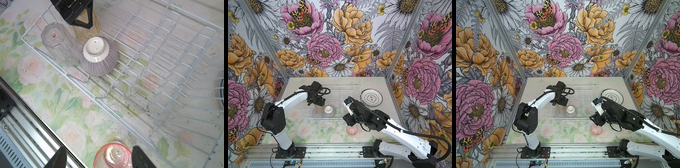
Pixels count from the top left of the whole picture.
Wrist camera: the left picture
teleop check: sideways distance from claw to the pink tumbler located at (113, 162) in millimetres?
Answer: Right: 40 mm
Find the gripper-frame vertical offset from the pointing axis to the pink tumbler located at (113, 162). In millimetres, please.
Answer: Down: 204 mm
aim check on the ribbed grey-purple bowl located at (98, 57), tolerance 10 mm
Answer: No
Distance the end effector must still advance to come level with the pink tumbler located at (113, 162) in millimetres?
Answer: 117 mm
